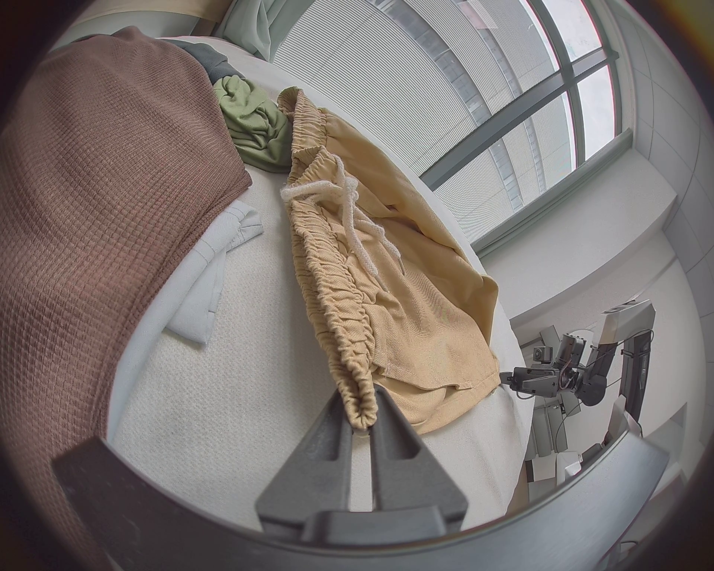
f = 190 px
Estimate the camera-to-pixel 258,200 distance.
about 12.1 centimeters
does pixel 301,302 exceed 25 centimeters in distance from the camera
no
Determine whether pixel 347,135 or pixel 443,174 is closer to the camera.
pixel 347,135
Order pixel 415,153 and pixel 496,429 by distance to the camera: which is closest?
pixel 496,429
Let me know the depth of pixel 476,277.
about 24.2 centimeters
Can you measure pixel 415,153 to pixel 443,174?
about 24.4 centimeters
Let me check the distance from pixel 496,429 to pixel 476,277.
about 23.1 centimeters
